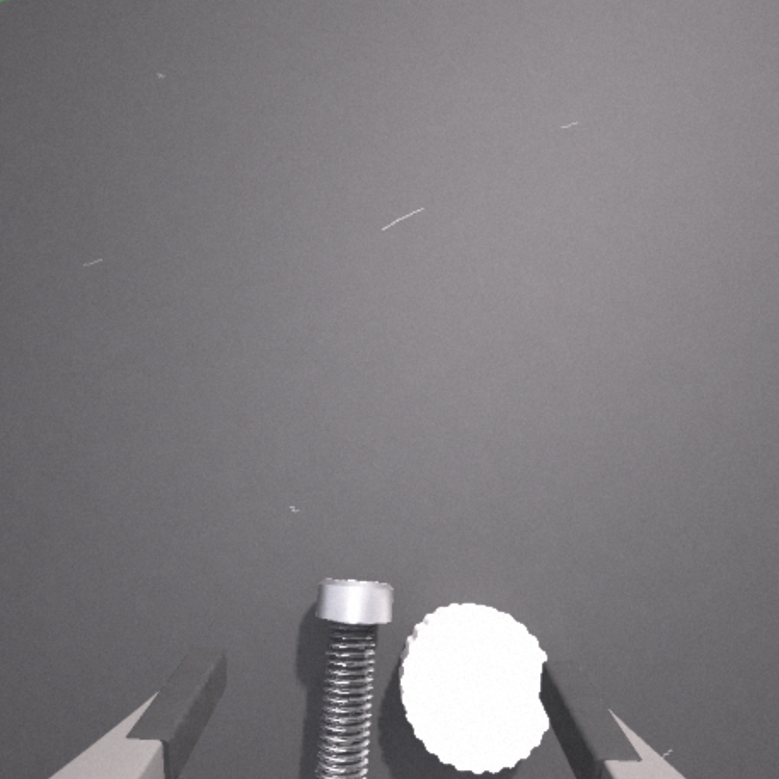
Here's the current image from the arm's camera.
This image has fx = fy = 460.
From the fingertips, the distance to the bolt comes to 4 cm.
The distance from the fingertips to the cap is 6 cm.
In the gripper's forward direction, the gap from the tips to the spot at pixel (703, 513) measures 9 cm.
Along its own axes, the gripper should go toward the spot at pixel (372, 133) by 1 cm to the left and 23 cm up.
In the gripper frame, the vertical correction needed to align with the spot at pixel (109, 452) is 5 cm up.
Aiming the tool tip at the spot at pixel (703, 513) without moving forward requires 15 cm to the right and 2 cm up.
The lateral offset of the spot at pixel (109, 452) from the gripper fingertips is 13 cm to the left.
